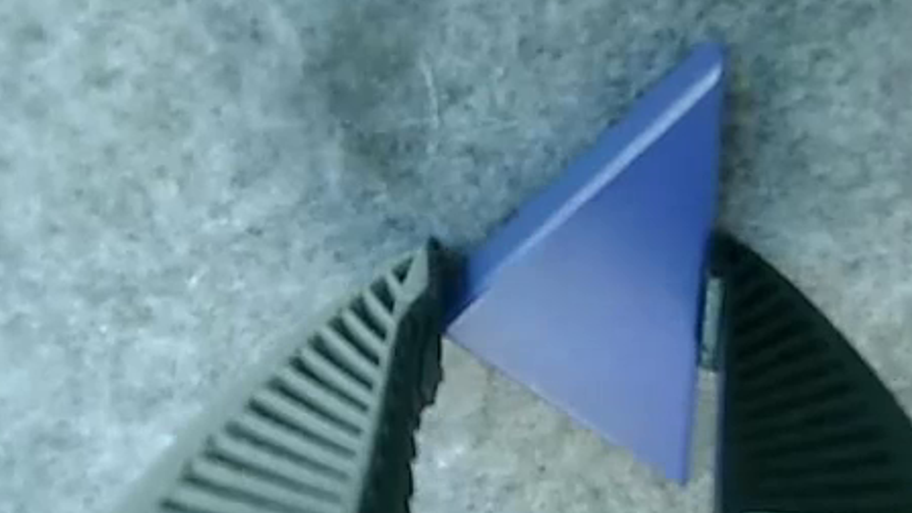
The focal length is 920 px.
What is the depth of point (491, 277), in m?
0.104
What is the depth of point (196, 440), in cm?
8.8
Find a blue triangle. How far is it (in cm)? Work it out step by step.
Pixel: (583, 294)
Opposite edges: (487, 240), (705, 264)
Size in pixels = sqrt((705 - 487)**2 + (264 - 240)**2) = 219 px
Actual size ~ 2.5 cm
Distance from the camera = focal length * actual size / size in pixels = 920 * 2.5 / 219 = 10.5 cm
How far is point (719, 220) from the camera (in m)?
0.110
